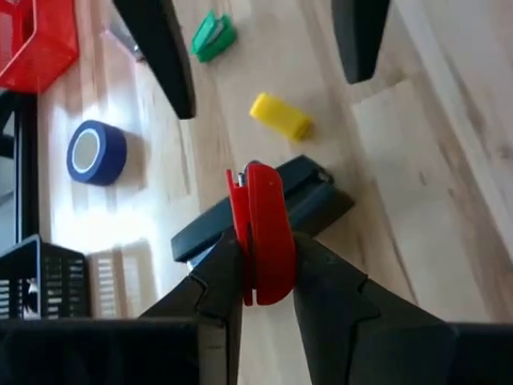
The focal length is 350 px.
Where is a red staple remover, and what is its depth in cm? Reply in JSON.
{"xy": [258, 201], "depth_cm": 9.1}
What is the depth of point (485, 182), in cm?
16.7
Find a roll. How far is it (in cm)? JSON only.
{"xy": [96, 151], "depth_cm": 31.7}
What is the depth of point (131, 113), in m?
0.336
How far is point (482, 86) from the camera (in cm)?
17.3
